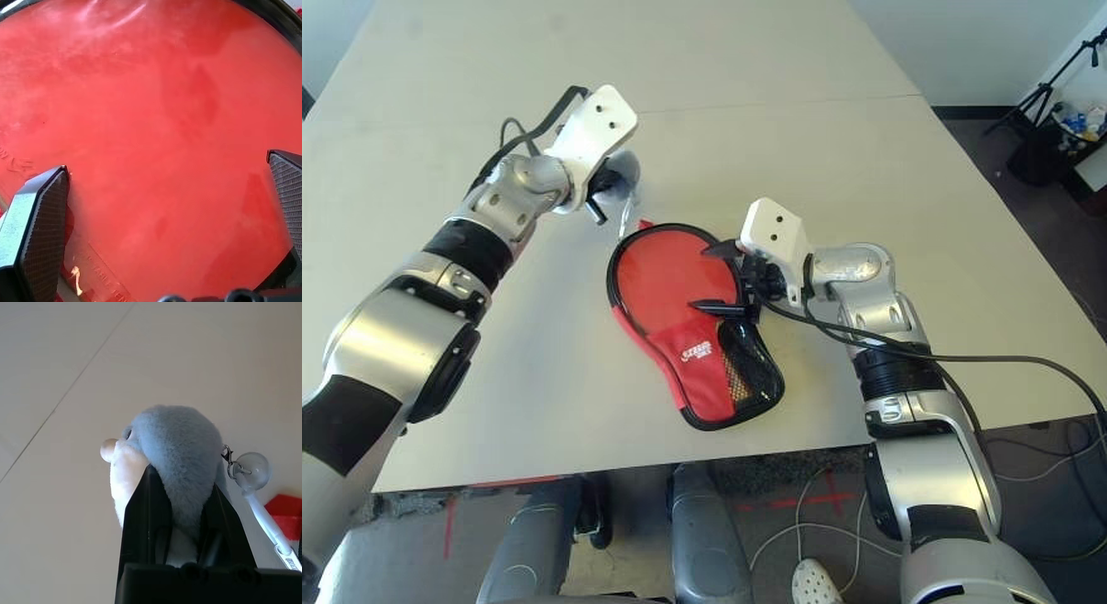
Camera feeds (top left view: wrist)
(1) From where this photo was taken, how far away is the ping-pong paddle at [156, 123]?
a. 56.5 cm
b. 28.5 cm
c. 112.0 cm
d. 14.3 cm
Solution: d
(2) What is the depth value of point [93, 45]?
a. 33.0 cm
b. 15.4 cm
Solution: b
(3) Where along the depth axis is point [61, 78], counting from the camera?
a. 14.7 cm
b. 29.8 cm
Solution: a
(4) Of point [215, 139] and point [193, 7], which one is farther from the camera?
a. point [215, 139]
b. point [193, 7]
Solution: b
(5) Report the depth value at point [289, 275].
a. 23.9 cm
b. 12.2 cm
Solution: b
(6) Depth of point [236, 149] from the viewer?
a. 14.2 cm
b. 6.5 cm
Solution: a
